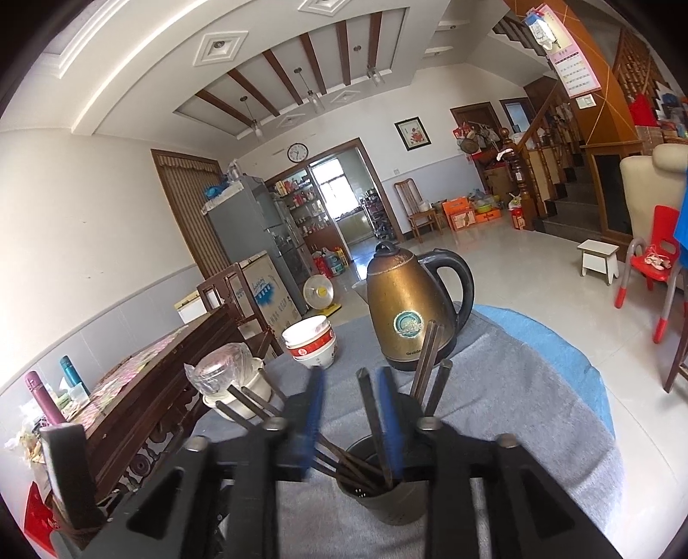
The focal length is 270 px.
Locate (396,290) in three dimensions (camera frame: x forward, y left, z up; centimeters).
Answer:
(45.0, -8.3, 2.2)

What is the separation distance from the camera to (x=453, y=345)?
0.486m

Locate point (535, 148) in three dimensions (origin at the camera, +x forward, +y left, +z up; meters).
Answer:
(2.033, -2.117, 1.756)

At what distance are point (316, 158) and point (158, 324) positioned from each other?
3.780 meters

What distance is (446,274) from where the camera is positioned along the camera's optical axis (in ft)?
8.232

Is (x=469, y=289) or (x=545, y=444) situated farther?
(x=469, y=289)

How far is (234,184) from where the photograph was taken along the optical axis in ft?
8.575

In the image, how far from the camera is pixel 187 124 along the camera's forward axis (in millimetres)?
2129

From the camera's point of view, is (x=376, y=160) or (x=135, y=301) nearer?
(x=135, y=301)

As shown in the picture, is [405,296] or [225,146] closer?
[405,296]

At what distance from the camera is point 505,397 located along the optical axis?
1.066 ft

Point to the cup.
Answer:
(387, 490)

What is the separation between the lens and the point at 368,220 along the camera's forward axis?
476.1cm

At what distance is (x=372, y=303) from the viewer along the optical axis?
490 millimetres

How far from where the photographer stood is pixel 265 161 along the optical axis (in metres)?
4.104

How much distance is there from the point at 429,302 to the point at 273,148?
4.750 meters

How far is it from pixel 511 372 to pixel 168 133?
3.532 m

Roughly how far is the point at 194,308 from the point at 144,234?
890mm
